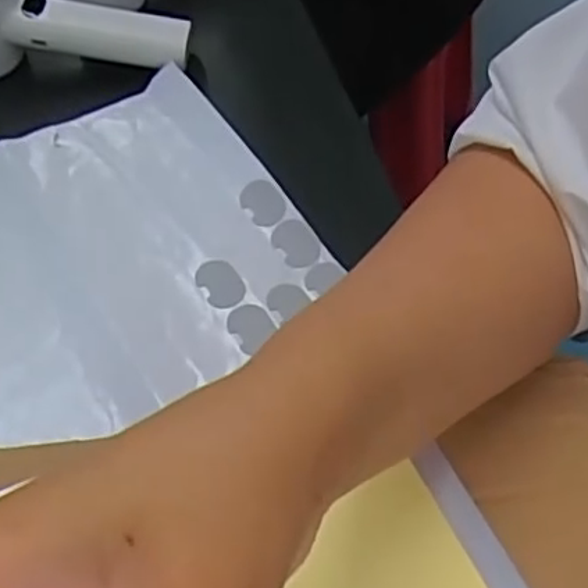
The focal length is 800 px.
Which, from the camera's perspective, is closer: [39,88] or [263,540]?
[263,540]

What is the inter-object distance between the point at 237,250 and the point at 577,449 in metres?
0.186

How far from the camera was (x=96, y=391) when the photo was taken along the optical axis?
1.183 feet

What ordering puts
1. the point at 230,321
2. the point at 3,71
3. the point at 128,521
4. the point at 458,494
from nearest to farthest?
the point at 128,521
the point at 458,494
the point at 230,321
the point at 3,71

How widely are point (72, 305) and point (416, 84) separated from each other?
2.248 feet

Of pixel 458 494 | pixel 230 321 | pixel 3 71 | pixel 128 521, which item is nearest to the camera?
pixel 128 521

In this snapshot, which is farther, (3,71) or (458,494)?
(3,71)

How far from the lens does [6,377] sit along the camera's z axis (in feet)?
1.188

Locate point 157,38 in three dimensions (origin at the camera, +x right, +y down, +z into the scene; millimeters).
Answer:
(-80, -150, 474)

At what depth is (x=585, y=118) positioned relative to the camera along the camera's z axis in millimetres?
314

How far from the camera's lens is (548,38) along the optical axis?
13.78 inches

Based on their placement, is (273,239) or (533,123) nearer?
(533,123)

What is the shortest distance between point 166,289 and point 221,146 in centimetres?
9.6

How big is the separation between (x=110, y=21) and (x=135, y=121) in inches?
2.39

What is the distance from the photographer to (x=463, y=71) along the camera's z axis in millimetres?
1150

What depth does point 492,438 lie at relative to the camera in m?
0.337

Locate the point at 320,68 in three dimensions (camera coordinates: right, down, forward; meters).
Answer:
(0.017, -0.147, 0.529)

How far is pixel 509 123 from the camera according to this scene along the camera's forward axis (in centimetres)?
34.7

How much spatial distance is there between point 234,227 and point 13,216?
0.377 ft

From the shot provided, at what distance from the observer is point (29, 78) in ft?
1.608

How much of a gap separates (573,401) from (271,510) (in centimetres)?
20.9

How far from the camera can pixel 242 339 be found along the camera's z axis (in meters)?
0.380

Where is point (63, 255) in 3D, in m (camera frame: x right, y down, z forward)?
(-0.116, -0.020, 0.403)
